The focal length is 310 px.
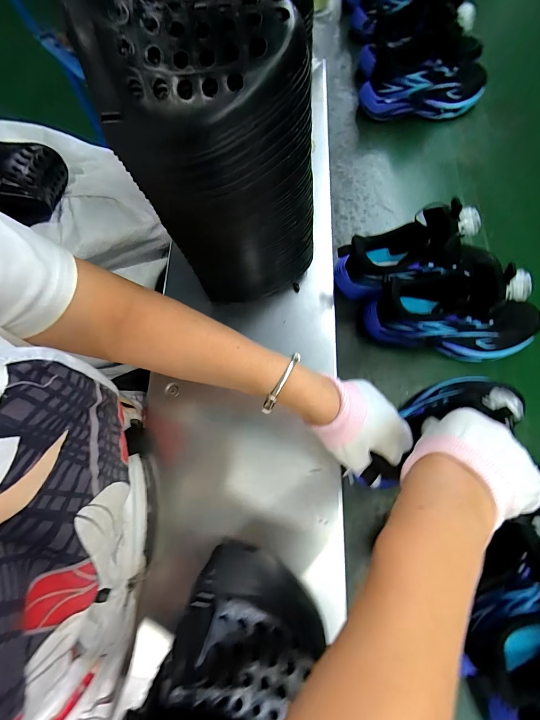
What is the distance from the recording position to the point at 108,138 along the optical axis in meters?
0.23

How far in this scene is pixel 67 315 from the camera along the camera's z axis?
0.805 ft

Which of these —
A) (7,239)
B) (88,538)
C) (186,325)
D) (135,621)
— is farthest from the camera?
(135,621)

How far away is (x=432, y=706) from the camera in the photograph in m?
0.13

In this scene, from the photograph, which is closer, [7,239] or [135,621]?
[7,239]

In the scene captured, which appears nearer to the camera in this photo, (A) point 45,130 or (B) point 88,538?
(B) point 88,538

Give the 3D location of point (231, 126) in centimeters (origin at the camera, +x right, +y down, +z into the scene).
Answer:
(-2.7, -16.2, 21.8)

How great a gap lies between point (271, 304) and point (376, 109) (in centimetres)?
42.0

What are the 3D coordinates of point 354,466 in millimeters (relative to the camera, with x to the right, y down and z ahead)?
(84, 107, 314)

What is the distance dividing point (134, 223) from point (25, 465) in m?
0.40

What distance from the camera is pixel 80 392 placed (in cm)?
19.4

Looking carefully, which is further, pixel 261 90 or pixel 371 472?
pixel 371 472

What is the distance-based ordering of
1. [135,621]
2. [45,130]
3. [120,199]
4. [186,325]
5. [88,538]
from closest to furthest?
[88,538], [186,325], [135,621], [120,199], [45,130]

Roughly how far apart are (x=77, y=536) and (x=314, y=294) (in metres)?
0.37

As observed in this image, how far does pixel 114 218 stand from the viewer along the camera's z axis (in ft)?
1.54

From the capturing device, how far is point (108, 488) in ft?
0.80

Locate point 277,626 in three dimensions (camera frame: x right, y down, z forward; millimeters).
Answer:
(6, 212, 249)

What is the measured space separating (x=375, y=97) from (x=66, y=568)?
0.74m

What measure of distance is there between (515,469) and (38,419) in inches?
12.14

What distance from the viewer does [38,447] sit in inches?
6.94

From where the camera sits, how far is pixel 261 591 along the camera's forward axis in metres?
0.28

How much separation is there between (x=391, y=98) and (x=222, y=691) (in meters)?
0.79

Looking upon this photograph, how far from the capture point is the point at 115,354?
0.935 feet
